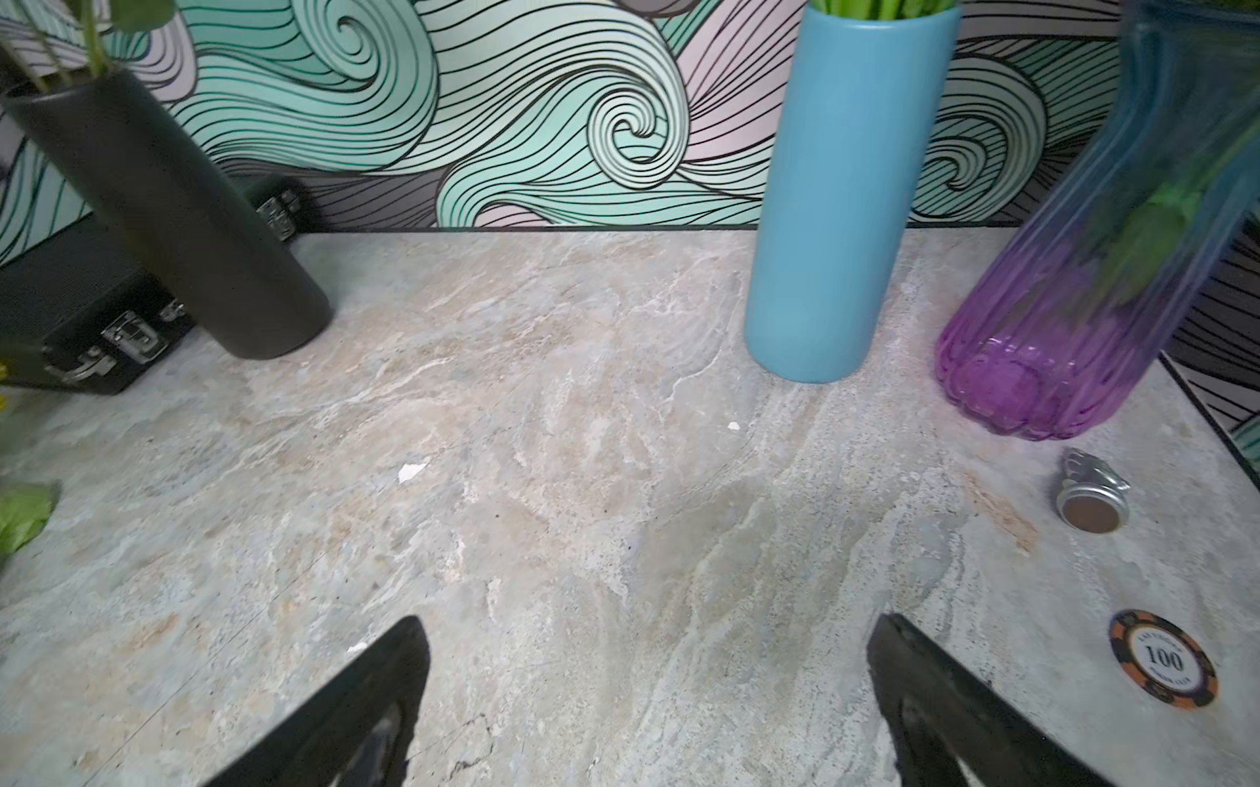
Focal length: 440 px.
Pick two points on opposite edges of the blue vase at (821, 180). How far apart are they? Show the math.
Actual size ≈ 8.3 cm
Edges: (770, 168), (910, 202)
Size in pixels = √((910 − 770)² + (202 − 168)²) = 144 px
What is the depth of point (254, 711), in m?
0.250
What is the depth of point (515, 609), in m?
0.272
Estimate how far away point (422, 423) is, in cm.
36.9
